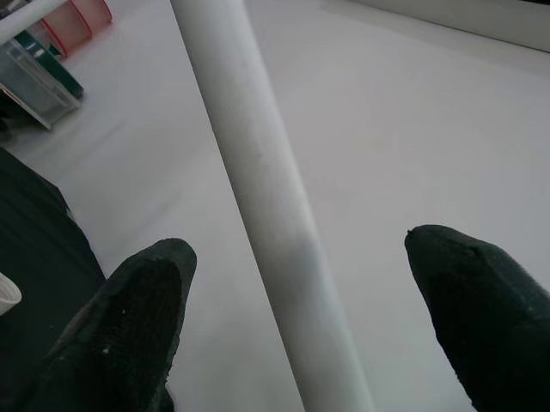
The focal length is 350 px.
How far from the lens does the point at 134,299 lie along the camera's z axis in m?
0.07

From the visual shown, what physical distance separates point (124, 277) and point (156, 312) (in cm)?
1.0

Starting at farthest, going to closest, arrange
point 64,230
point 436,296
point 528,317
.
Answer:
point 64,230 → point 436,296 → point 528,317

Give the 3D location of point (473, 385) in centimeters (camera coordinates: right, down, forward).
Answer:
(4.1, 3.7, 7.2)

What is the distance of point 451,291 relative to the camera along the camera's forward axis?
0.248ft

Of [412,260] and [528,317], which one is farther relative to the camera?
[412,260]

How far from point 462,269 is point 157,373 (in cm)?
6.7

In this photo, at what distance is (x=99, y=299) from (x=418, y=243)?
7.7 cm

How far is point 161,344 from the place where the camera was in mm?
74

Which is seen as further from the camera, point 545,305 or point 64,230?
point 64,230

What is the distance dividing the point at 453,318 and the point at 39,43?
123.7cm

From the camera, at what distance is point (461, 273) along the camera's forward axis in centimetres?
7.3

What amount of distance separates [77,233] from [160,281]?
2.925 feet

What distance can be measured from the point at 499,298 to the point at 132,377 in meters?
0.07

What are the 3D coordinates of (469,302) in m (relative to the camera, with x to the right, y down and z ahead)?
(0.040, 0.019, 0.070)

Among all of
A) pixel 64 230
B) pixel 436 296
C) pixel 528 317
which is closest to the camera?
pixel 528 317

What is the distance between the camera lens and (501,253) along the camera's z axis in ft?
0.24

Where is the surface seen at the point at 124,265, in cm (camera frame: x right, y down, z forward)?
(-3.5, 1.3, 8.0)

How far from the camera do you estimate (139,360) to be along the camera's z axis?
0.215 feet

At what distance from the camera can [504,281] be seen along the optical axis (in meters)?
0.07

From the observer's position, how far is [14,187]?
0.81 meters

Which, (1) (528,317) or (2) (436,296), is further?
(2) (436,296)

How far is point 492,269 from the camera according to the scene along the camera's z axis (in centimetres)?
6.8
